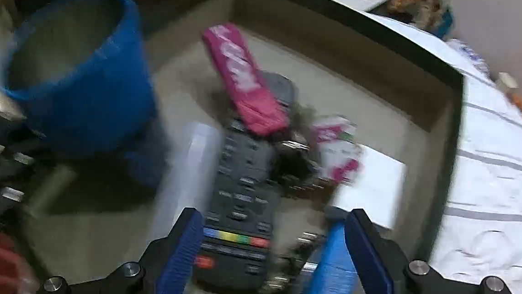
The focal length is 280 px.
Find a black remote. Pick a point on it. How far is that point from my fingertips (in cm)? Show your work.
Where the fingertips would meet: pixel (274, 221), depth ≈ 12.9 cm
Black remote: pixel (232, 258), depth ≈ 14.2 cm
Forward = object depth − fingertip depth = 14.2 − 12.9 = 1.3 cm
Right of the fingertips ≈ -2.2 cm
Down from the fingertips ≈ 2.5 cm
Total distance = √(forward² + right² + down²) = √(1.3² + (-2.2)² + 2.5²) = 3.6 cm
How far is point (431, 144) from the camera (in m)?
0.203
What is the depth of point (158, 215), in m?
0.147
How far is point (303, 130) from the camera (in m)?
0.199
